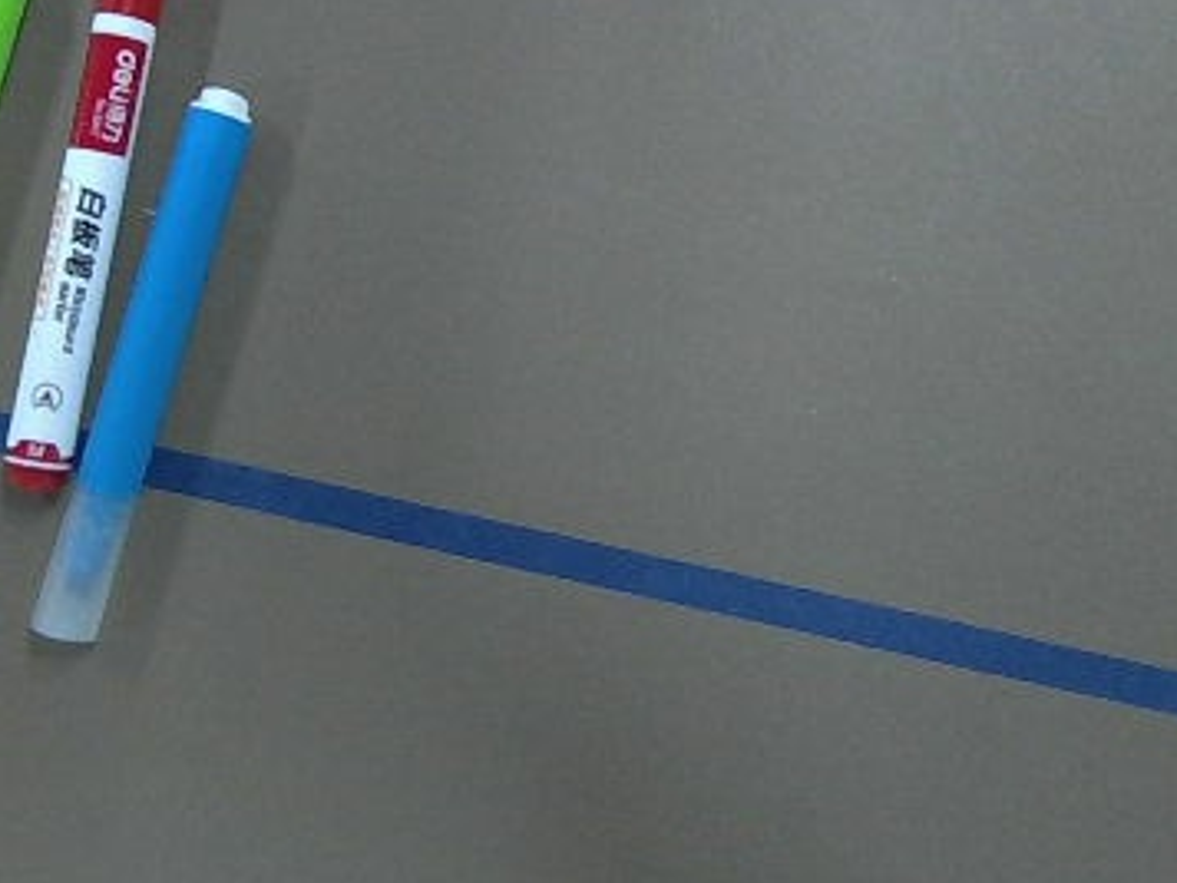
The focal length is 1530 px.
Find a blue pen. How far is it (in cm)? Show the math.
Position in the image: (213, 133)
Opposite edges: (60, 641), (229, 91)
Apparent size = √((229 - 60)² + (641 - 91)²) = 575 px
Actual size ≈ 13.4 cm
Depth = focal length × actual size / apparent size = 1530 × 13.4 / 575 = 35.7 cm
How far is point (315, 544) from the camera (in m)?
0.364
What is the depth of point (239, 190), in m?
0.371
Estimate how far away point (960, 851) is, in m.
0.354
